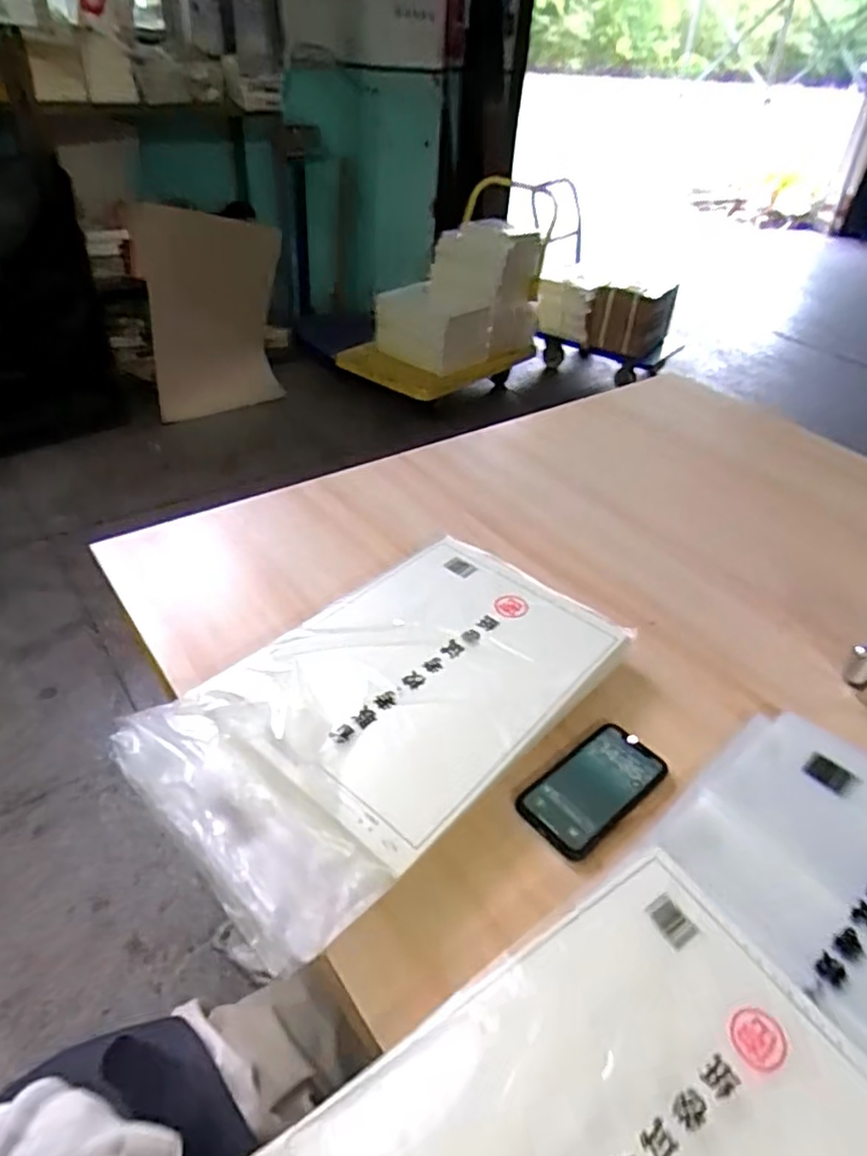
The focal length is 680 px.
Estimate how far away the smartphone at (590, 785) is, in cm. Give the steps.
Opposite edges: (542, 838), (639, 741)
Real size parallel to the image plane ≈ 13.0 cm
Size in pixels = √((639 - 542)² + (838 - 741)²) = 137 px
Depth = focal length · real size / size in pixels = 680 · 13.0 / 137 = 64.5 cm
